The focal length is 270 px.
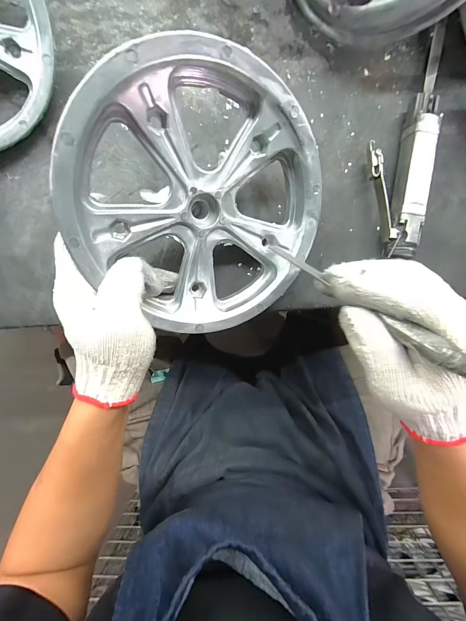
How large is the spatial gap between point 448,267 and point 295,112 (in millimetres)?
227

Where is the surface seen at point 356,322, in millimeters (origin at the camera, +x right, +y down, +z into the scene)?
(83, 8, 181)

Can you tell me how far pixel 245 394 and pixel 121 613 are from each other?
0.260 metres

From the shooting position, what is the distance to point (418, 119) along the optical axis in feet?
0.853

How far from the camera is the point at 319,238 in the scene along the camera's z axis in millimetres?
296

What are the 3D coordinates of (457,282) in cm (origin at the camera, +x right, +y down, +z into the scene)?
(24.4, -3.0, 29.3)

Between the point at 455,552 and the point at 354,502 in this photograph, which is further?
the point at 354,502

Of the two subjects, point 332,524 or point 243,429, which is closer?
point 332,524

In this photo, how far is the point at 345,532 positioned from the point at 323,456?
120 mm

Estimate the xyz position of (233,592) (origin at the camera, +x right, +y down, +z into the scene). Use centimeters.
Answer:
(0.0, 21.6, 20.7)

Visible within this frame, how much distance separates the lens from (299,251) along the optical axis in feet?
0.898

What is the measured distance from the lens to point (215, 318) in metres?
0.265

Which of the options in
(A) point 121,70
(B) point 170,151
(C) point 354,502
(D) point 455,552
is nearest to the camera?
(A) point 121,70

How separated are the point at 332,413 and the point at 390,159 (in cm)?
32.9

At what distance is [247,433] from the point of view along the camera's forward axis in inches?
15.46

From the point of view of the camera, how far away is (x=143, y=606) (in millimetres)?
198

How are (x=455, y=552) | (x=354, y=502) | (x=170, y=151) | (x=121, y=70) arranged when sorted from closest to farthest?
(x=121, y=70)
(x=170, y=151)
(x=455, y=552)
(x=354, y=502)

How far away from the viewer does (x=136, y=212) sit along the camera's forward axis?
21.7 centimetres

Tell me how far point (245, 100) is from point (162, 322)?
0.197 m

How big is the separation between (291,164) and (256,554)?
1.054ft

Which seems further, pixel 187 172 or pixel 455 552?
pixel 455 552

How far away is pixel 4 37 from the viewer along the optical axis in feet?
0.835

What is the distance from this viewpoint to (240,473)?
1.200 ft
